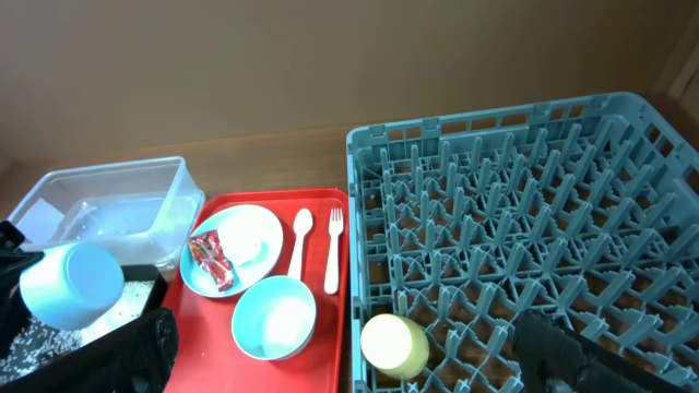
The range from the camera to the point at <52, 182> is 0.707 m.
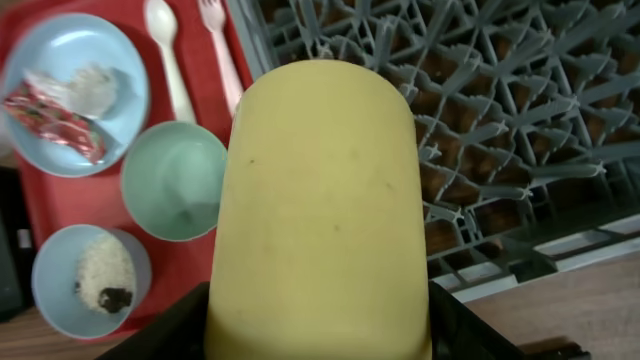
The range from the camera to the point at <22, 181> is 0.379 m.
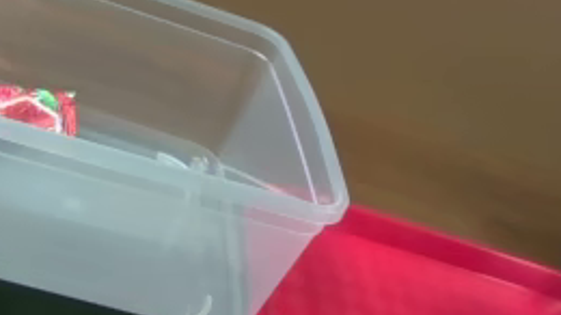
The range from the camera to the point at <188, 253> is 0.285 m.
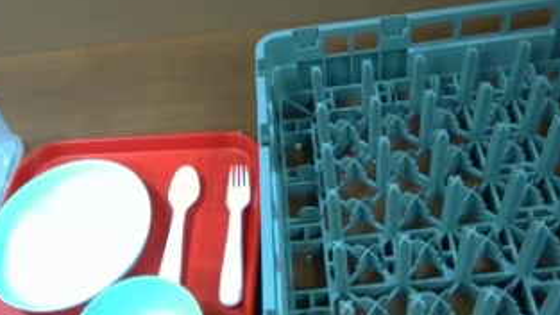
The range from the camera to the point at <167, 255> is 0.577 m.
